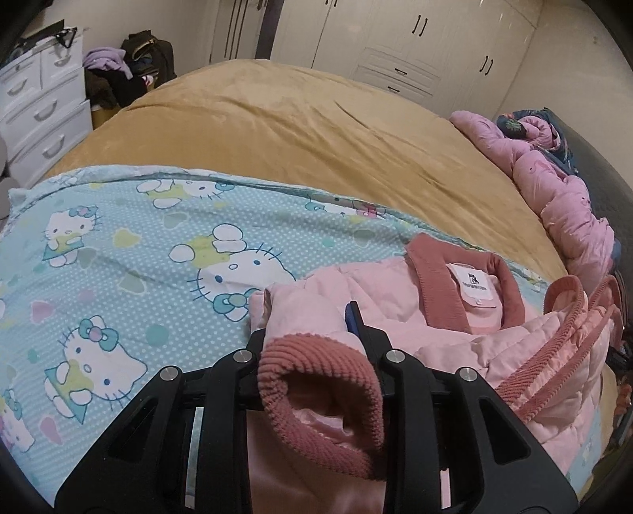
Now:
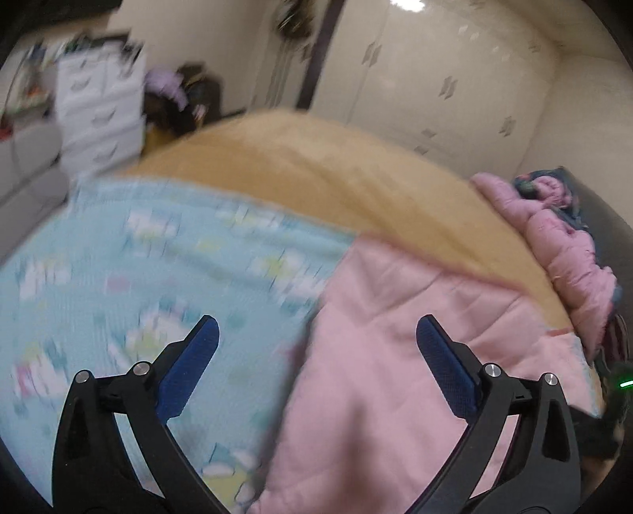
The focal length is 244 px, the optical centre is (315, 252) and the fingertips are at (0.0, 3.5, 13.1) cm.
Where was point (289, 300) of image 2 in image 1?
[222, 295]
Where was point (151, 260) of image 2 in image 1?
[68, 271]
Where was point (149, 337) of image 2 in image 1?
[76, 371]
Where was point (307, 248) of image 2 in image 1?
[245, 218]
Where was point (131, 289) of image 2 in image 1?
[54, 313]
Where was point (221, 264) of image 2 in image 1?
[139, 260]
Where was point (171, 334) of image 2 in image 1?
[93, 363]
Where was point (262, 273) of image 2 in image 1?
[186, 263]
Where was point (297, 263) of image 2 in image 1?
[231, 242]
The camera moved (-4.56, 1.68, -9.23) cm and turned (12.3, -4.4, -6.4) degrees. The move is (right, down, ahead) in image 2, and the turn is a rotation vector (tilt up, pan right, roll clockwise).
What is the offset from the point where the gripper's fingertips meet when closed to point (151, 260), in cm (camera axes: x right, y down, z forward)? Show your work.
In image 1: (68, 271)
Lens distortion: too large to triangulate
Depth by eye ≈ 26.8 cm
Right of the camera ≈ -21.6 cm
Down from the camera ≈ 1.1 cm
From the fingertips = (right, down, depth) − fingertips = (-21.6, 1.1, 26.8) − (0.0, 3.5, 13.1) = (-21.6, -2.4, 13.7) cm
Is that point where the fingertips would close? no
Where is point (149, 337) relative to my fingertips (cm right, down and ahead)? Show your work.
In image 1: (76, 371)
Lens distortion: too large to triangulate
Depth by eye ≈ 20.2 cm
Right of the camera ≈ -17.6 cm
Down from the camera ≈ 9.0 cm
From the fingertips = (right, down, depth) − fingertips = (-17.6, 9.0, 20.2) − (0.0, 3.5, 13.1) = (-17.6, 5.5, 7.1) cm
Is that point where the fingertips would close? no
